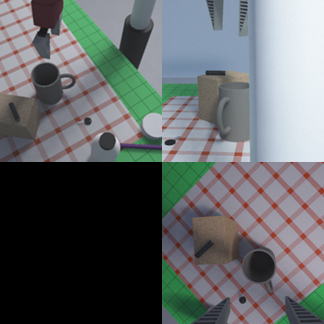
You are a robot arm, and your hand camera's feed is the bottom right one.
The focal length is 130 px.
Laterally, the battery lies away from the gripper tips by 10.2 cm to the left.
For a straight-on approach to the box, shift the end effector 7.3 cm to the left and 7.5 cm up.
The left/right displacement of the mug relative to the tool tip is 0.7 cm to the right.
